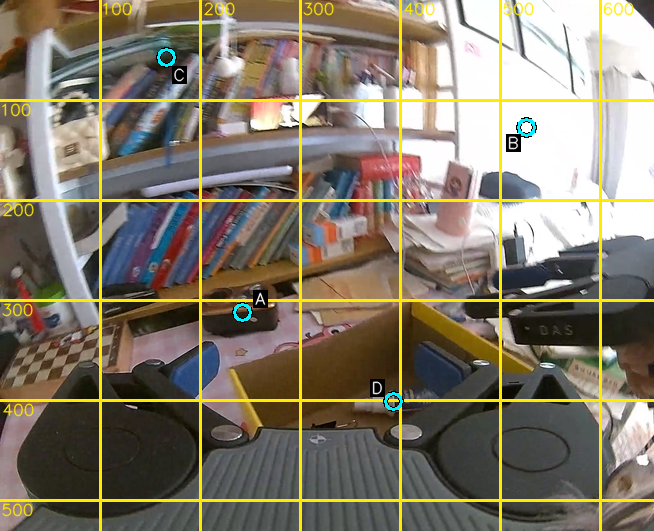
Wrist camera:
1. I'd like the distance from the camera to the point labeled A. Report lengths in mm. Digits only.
495
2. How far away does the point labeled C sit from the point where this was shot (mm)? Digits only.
411
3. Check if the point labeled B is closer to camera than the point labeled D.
no
